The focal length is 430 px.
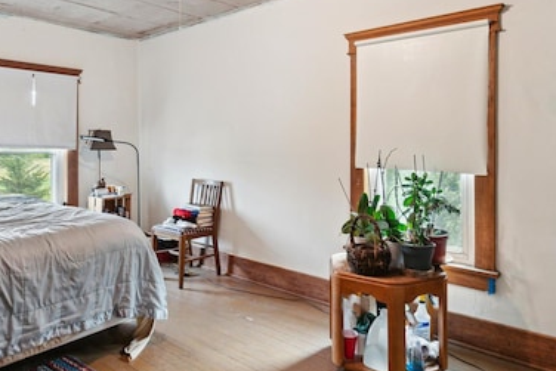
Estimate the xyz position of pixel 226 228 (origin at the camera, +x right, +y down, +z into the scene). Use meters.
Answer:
(-0.50, 0.41, 4.31)

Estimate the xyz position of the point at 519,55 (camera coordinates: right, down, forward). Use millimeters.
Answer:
(1419, -770, 2512)

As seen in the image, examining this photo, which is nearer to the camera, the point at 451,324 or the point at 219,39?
the point at 451,324

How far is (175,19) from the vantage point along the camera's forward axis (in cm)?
433

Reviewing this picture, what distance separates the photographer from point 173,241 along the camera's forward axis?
15.3ft

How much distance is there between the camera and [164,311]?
283 centimetres

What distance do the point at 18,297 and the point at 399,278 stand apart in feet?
6.44

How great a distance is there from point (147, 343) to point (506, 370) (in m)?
2.14

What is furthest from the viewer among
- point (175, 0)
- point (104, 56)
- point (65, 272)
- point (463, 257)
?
point (104, 56)

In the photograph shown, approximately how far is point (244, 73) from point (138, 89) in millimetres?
1838

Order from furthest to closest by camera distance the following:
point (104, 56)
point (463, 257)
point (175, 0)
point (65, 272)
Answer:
1. point (104, 56)
2. point (175, 0)
3. point (463, 257)
4. point (65, 272)

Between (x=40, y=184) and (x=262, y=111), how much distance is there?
2549 mm

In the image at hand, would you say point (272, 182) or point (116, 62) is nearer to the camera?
point (272, 182)

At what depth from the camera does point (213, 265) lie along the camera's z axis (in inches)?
176

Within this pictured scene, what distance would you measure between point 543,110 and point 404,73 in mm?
875

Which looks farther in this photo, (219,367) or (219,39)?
(219,39)

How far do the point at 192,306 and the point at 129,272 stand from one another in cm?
91

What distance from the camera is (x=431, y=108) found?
112 inches

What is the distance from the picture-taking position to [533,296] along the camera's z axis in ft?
8.47

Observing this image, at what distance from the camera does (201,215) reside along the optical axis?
4.18 meters

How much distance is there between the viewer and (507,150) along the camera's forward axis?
2.60 meters

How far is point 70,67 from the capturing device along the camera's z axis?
460 centimetres

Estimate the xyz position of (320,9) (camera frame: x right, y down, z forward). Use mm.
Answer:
(339, -1427, 3405)
